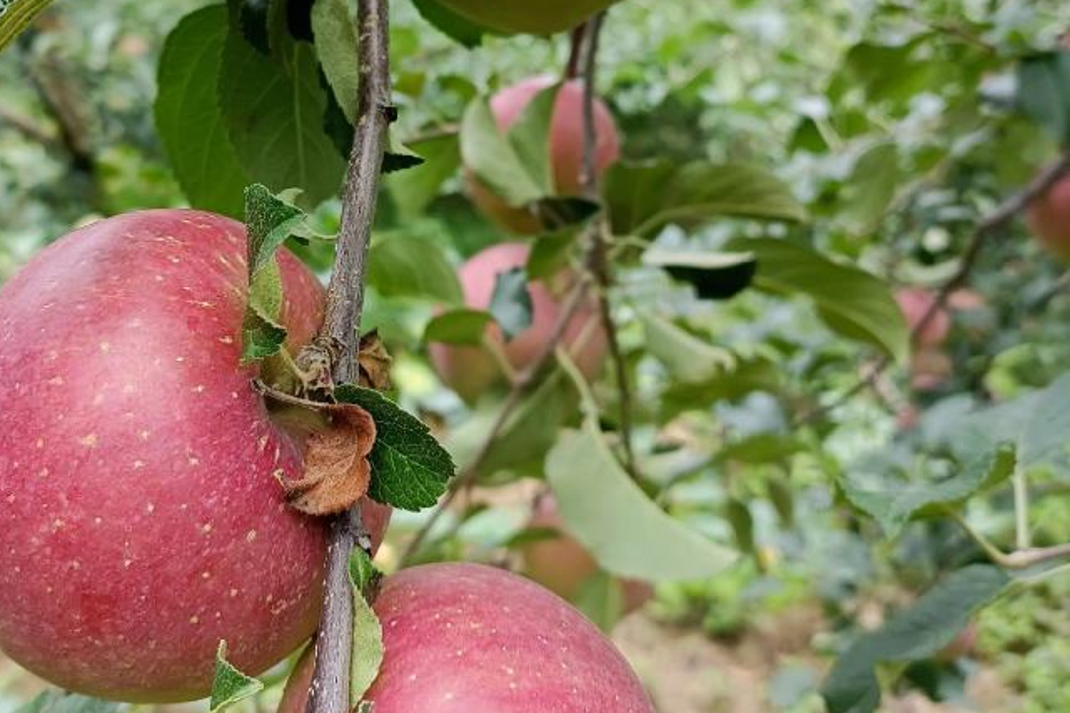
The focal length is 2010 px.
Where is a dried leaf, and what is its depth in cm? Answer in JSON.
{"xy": [328, 455], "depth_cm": 34.6}
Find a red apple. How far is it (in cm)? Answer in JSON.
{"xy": [129, 463], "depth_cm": 33.7}
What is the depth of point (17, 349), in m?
0.350
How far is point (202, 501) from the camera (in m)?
0.338
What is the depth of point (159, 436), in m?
0.339
